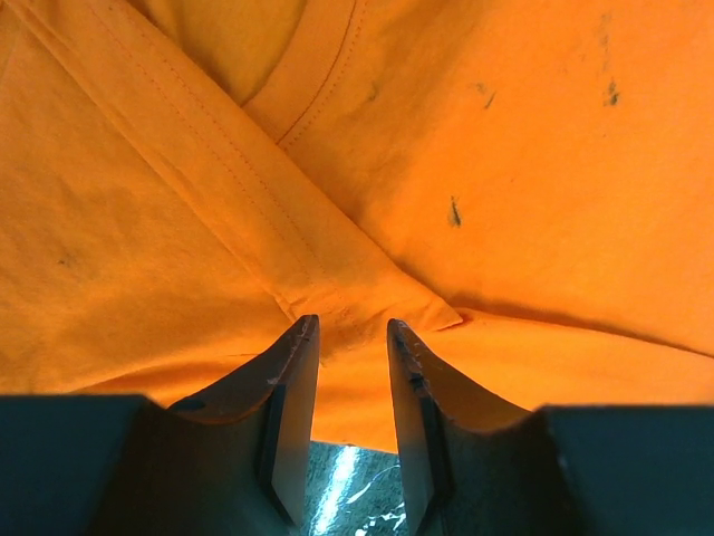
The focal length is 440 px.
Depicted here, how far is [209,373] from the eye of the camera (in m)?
0.171

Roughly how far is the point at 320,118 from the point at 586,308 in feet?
0.547

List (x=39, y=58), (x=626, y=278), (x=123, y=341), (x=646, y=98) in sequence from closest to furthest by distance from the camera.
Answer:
(x=39, y=58)
(x=123, y=341)
(x=646, y=98)
(x=626, y=278)

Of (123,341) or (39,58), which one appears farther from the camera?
(123,341)

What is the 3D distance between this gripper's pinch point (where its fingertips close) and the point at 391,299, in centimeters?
3.3

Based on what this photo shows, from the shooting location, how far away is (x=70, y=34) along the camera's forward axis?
120mm

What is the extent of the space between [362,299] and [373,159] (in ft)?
0.179

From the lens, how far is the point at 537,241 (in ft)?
0.649

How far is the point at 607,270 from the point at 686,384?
0.417 ft

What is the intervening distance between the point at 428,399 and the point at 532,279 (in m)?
0.147

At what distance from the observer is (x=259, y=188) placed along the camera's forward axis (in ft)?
0.481

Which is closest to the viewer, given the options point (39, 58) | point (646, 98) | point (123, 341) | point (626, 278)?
point (39, 58)

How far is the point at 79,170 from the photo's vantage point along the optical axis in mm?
135

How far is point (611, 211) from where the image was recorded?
0.202m

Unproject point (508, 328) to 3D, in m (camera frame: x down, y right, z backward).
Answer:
(0.027, 0.072, -0.209)

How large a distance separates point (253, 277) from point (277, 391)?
3.45 inches

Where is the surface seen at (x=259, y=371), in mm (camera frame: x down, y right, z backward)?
(21, -21, -94)

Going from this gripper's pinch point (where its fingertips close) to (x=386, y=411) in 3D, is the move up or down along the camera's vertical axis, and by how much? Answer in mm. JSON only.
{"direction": "down", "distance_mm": 48}

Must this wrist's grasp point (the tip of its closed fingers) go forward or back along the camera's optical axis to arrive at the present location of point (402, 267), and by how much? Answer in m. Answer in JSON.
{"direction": "forward", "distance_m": 0.034}

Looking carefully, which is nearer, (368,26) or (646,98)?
(368,26)

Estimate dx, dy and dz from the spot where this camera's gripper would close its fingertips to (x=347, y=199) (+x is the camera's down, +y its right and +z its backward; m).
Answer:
(-0.047, -0.002, -0.015)

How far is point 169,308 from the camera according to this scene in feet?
0.513

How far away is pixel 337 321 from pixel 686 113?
17.8 centimetres

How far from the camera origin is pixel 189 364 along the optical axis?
0.545ft

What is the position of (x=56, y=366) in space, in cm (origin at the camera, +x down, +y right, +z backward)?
(3.2, -10.2, -14.5)

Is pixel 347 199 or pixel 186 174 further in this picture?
pixel 347 199

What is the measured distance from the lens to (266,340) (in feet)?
0.561
